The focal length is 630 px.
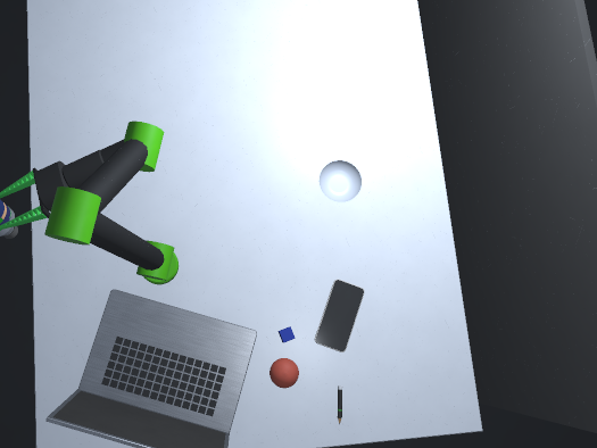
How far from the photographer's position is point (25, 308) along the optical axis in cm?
210.8

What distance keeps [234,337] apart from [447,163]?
105.3 centimetres

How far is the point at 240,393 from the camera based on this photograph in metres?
1.456

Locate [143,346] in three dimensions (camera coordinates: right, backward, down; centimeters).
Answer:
(-35.6, -144.5, 28.1)

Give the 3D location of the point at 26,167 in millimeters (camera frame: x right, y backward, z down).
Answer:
(-966, -2191, -200)

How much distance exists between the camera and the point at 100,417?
127.9 centimetres

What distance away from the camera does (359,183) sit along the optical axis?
1.565 m

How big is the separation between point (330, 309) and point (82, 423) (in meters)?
0.607

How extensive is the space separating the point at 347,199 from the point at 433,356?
0.424 m

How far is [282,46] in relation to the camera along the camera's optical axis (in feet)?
5.345

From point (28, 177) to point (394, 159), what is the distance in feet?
2.862

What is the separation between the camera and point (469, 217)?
2025 millimetres

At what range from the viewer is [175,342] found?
1456 millimetres

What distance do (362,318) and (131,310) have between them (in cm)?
54.5

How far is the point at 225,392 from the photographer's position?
57.12 inches

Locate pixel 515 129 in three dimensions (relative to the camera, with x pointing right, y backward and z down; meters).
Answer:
(0.561, -1.679, -0.246)

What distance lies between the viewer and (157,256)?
1.318 meters
